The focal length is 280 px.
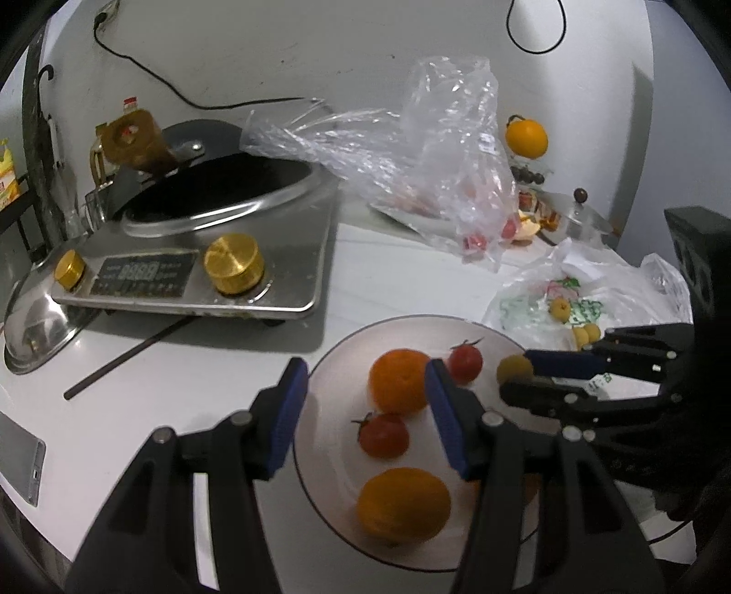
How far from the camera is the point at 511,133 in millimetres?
447

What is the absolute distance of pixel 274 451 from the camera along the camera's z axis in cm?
7.1

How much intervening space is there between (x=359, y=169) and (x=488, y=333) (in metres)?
0.260

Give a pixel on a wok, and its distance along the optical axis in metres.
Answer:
[214,214], 0.222 metres

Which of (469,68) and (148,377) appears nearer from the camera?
(148,377)

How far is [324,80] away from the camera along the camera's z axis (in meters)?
0.442

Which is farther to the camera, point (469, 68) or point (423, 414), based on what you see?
point (469, 68)

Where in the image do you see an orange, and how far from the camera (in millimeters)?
(399, 380), 152 millimeters

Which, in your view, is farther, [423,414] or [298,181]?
[298,181]

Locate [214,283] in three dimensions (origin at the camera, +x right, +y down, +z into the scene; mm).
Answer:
(-95, -8, 161)

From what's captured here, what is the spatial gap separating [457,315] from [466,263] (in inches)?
4.11

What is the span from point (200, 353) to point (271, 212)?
14.3 cm

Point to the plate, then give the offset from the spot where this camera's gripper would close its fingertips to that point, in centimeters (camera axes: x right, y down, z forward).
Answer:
(319,379), offset (-2.7, 1.8, 3.8)

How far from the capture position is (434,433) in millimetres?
162

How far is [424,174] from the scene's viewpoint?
31.6 cm

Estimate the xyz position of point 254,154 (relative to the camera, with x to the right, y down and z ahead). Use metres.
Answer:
(-0.146, -0.189, 0.322)

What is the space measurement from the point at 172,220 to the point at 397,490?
0.275 metres

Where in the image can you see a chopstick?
(123, 360)

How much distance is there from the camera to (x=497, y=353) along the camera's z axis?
0.193 meters

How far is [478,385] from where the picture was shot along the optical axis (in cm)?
18.9

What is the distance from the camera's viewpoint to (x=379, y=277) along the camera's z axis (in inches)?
12.15
